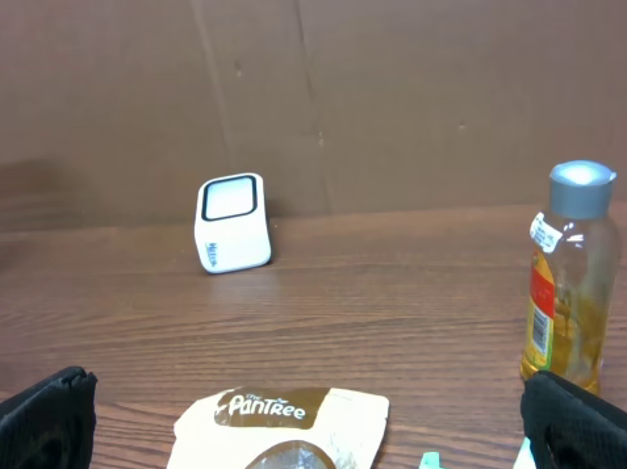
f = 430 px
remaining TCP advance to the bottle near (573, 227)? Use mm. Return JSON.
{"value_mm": 150}
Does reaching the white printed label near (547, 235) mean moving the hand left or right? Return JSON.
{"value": "right"}
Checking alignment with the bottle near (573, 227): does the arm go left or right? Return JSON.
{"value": "right"}
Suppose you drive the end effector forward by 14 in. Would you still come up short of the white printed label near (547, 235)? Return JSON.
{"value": false}
